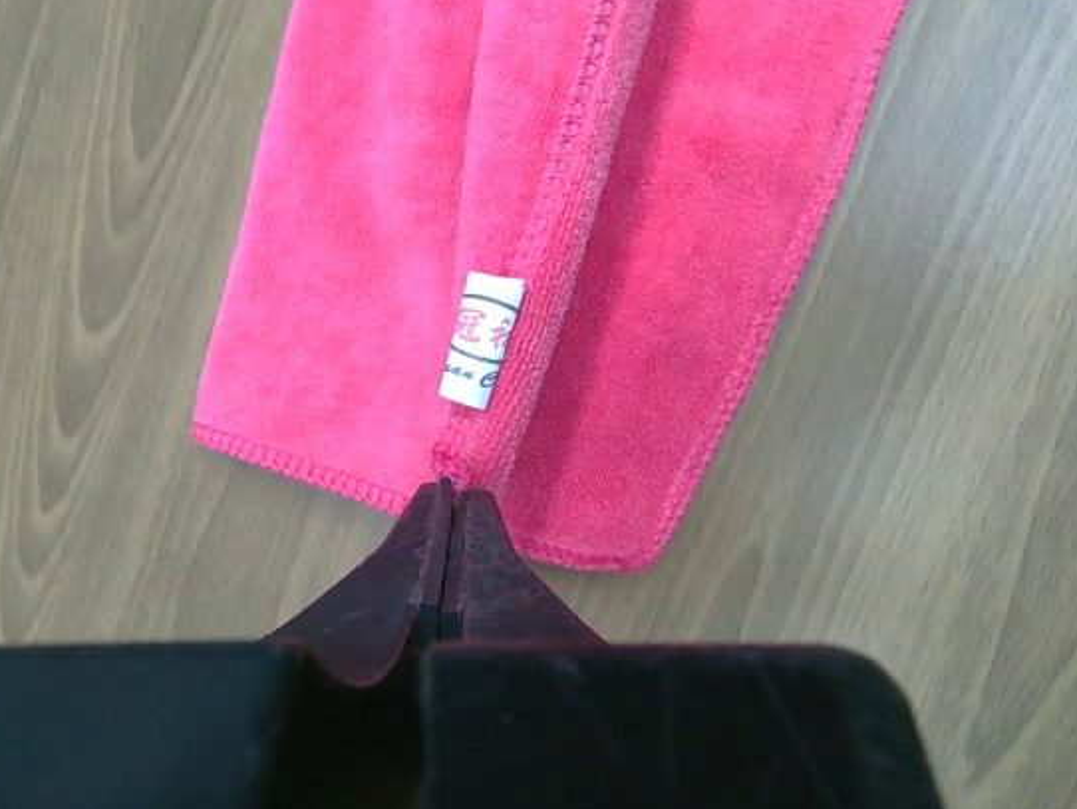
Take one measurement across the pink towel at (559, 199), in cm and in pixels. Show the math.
Real span ≈ 15.1 cm
Edge pixels: (265, 124), (802, 261)
Apparent span = sqrt((802 - 265)^2 + (261 - 124)^2) = 554 px
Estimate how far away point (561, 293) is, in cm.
15.5
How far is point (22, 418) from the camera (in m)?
0.26
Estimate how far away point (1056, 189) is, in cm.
18.5
